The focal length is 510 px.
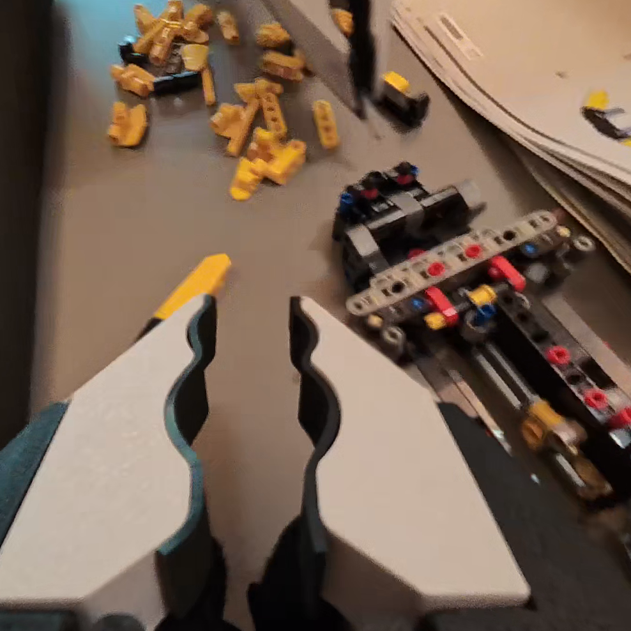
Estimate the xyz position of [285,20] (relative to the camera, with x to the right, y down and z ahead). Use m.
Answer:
(-0.014, -0.118, 0.219)

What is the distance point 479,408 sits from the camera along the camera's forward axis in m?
0.18

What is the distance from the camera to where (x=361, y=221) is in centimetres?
20.2

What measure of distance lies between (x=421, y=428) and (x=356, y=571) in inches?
1.20

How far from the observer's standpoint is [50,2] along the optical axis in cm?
30.7

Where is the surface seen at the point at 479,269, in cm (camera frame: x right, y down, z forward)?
(5.9, -1.5, 19.9)

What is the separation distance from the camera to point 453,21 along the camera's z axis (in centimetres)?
31.4

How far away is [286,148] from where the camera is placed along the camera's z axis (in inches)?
9.80

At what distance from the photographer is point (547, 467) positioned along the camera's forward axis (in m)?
0.18

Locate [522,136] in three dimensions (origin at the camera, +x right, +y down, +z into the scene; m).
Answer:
(0.090, -0.077, 0.248)

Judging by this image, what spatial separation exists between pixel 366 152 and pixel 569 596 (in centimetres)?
22.6

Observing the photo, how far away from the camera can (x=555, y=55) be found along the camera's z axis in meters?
0.30

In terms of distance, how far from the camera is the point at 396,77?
28.0cm

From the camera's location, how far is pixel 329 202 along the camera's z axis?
0.799 ft
